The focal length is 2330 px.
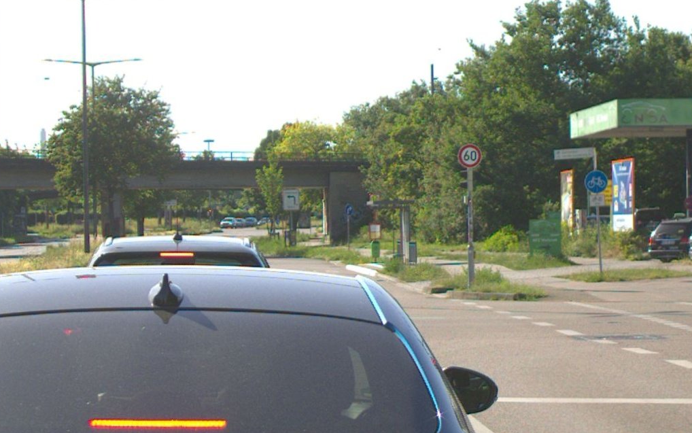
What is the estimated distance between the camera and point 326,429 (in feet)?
16.8

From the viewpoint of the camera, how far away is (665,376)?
81.3 feet

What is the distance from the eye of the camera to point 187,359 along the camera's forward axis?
510 cm

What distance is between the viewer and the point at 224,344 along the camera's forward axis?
4.78 m

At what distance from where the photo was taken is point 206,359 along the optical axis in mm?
5067

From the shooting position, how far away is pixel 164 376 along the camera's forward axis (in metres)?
4.64

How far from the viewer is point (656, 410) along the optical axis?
66.1 ft

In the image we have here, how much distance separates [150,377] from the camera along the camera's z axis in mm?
4702

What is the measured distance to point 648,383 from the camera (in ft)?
77.4
